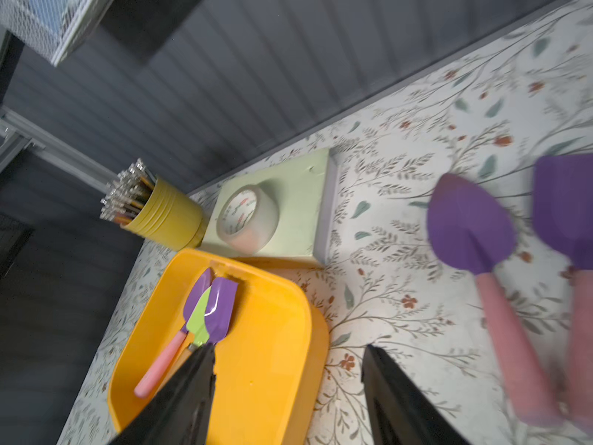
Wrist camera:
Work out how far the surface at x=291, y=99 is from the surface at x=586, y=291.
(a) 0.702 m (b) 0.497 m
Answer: (b)
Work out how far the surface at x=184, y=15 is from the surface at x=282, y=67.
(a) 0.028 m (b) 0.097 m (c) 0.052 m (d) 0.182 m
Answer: (d)
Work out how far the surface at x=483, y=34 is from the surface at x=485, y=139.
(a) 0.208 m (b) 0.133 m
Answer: (a)
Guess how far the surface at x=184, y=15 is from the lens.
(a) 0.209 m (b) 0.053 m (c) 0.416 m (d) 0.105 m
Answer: (c)
